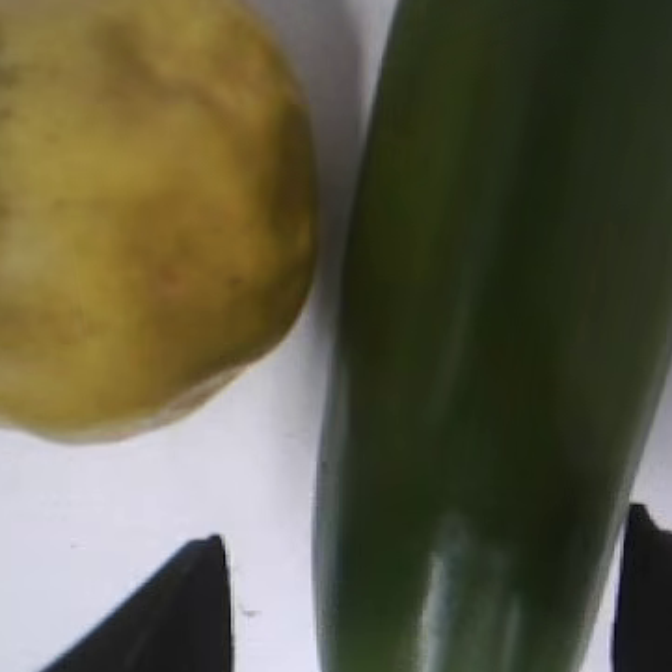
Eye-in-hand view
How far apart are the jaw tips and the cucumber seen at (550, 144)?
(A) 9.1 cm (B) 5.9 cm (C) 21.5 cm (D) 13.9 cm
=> B
